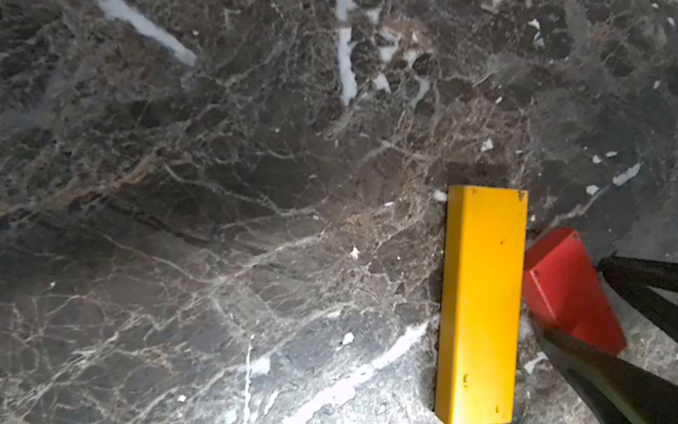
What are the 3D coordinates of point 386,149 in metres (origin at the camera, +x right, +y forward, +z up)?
(0.019, 0.198, 0.022)

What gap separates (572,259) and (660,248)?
0.070 meters

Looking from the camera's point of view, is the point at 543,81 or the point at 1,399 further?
the point at 543,81

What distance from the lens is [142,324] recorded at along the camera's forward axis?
0.175 meters

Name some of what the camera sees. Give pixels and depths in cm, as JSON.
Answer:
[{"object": "red block", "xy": [559, 279], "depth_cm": 20.6}]

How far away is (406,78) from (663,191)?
0.480 feet

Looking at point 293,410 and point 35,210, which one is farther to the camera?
point 293,410

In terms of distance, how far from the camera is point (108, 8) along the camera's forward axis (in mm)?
171

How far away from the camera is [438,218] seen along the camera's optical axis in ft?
0.673

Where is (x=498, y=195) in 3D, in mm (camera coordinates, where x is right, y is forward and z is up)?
(64, 196, 6)

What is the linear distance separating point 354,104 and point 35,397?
0.459 ft

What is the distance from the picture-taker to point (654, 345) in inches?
9.52

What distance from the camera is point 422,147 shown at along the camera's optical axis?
0.664 ft

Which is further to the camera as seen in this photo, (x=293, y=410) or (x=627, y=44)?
(x=627, y=44)

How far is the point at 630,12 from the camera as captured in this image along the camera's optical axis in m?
0.231

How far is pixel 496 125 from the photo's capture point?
0.212 metres

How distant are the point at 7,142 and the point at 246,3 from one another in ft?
0.278

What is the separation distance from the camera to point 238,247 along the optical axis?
0.601ft
